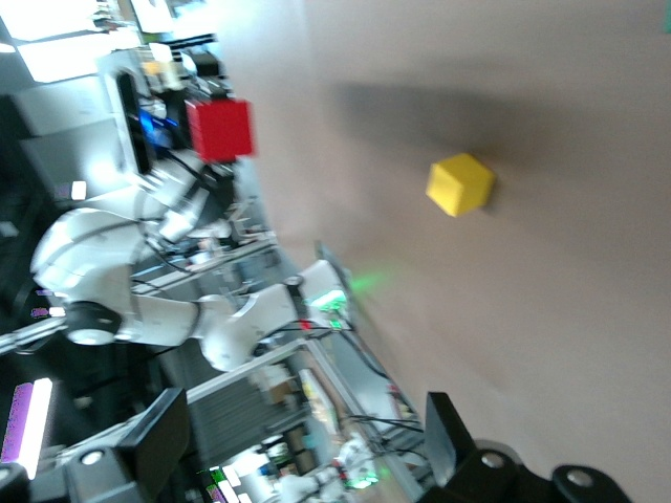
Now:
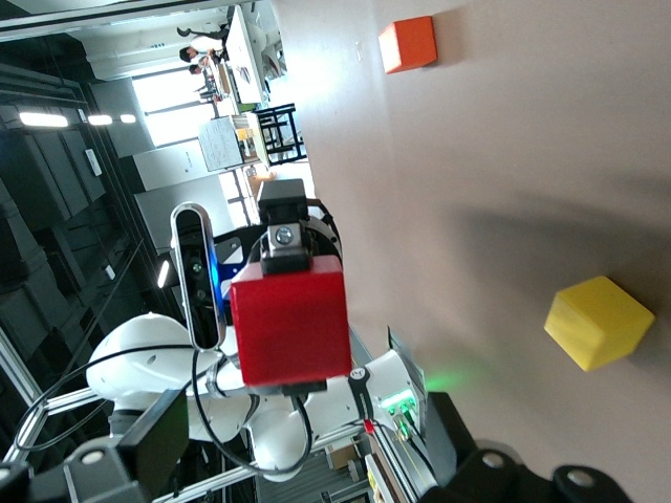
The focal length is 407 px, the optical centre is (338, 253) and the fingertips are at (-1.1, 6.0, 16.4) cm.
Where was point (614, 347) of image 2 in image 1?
[471, 196]
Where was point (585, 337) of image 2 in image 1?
[452, 192]
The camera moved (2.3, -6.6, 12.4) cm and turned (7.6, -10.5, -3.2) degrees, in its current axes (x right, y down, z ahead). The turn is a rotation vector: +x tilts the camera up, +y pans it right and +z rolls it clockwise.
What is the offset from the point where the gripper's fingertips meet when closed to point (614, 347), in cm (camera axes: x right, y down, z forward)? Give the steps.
Same point in image 1: (471, 196)
Lens distortion: small
Corrected for the turn = (471, 196) rotated by (-7.6, 10.5, 3.2) degrees = (560, 258)
Shift in y = 258 - 347 = -89 px
Pixels from centre = 258 - 253 = 5 px
Depth = (focal length * move down - pixels from centre * move ahead) / shift = (407 * (-6.6) - 5 * 12.4) / (-89) = (-2686.2 - 62) / (-89) = -2748.2 / (-89) = 30.9 cm
Right of the camera ~ 21.3 cm
Down from the camera ~ 7.3 cm
From the fingertips = (right, down, depth) - fingertips = (21.3, 7.3, 30.9) - (-1.1, 6.0, 16.4) = (22.4, 1.3, 14.5) cm
Would closing now pinch that exact spot? no
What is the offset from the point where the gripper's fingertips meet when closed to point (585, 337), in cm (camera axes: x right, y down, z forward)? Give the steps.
Same point in image 1: (452, 192)
Lens distortion: small
Corrected for the turn = (452, 192) rotated by (-7.6, 10.5, 3.2) degrees = (538, 253)
Shift in y = 253 - 337 = -84 px
Pixels from centre = 253 - 253 = 0 px
Depth = (focal length * move down - pixels from centre * move ahead) / shift = (407 * (-6.6) - 0 * 12.4) / (-84) = (-2686.2 - 0) / (-84) = -2686.2 / (-84) = 32.0 cm
Right of the camera ~ 19.7 cm
Down from the camera ~ 6.7 cm
From the fingertips = (right, down, depth) - fingertips = (19.7, 6.7, 32.0) - (-1.1, 6.0, 16.4) = (20.8, 0.7, 15.6) cm
Would closing now pinch that exact spot? no
